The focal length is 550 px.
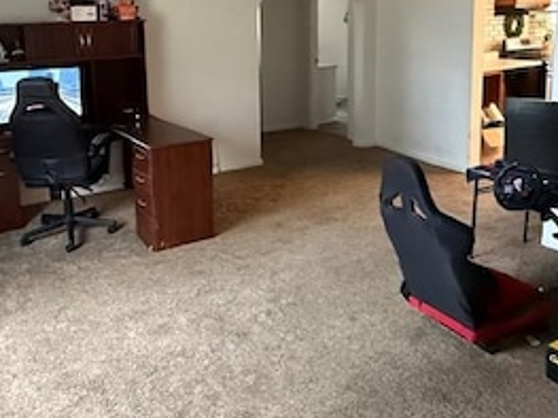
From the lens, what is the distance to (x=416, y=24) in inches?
226

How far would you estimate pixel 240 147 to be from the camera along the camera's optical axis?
230 inches

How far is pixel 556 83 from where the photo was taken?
387 cm

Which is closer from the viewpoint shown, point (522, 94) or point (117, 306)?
point (117, 306)

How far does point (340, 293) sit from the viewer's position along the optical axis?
3.51 meters

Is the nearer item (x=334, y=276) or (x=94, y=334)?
(x=94, y=334)

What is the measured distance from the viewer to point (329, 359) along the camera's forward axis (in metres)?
2.91

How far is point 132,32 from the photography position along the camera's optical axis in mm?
4638

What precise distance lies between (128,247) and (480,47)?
3.74m

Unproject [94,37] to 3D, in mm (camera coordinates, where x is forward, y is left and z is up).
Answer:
(4455, 1609, 1500)

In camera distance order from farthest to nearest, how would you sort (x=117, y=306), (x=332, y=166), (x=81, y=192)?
(x=332, y=166), (x=81, y=192), (x=117, y=306)

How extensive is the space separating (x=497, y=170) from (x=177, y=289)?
83.8 inches

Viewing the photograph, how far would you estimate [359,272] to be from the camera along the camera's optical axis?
376cm

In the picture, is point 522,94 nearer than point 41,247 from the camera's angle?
No

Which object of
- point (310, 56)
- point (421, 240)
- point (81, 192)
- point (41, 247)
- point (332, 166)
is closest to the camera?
point (421, 240)

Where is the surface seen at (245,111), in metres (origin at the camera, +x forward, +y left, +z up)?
(5.70, 0.37, 1.07)

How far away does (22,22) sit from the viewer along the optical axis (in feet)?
14.1

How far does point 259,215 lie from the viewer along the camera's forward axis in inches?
184

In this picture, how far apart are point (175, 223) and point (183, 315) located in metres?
0.94

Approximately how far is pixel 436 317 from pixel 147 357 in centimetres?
151

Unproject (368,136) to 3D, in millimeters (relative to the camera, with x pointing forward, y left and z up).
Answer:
(6741, -1057, 937)

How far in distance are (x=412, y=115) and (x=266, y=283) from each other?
337 cm

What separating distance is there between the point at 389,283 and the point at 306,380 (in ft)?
3.56
